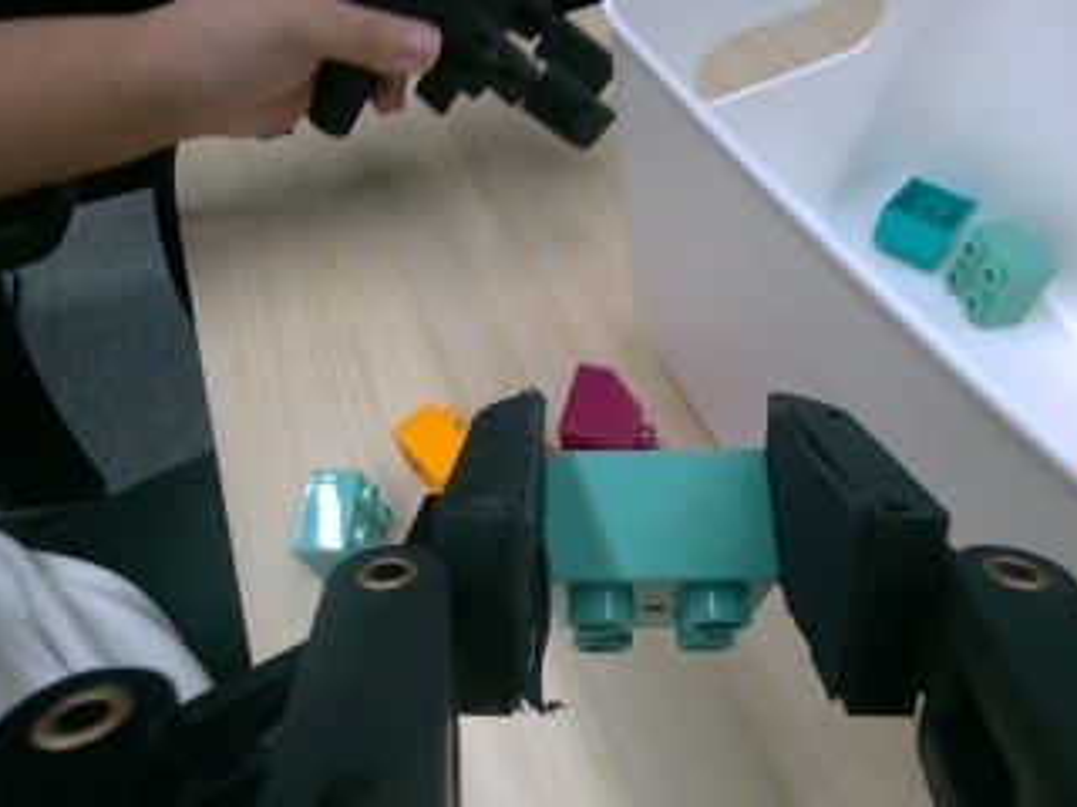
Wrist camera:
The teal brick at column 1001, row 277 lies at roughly 29 cm from the camera.
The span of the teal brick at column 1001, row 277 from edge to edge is 4 cm.
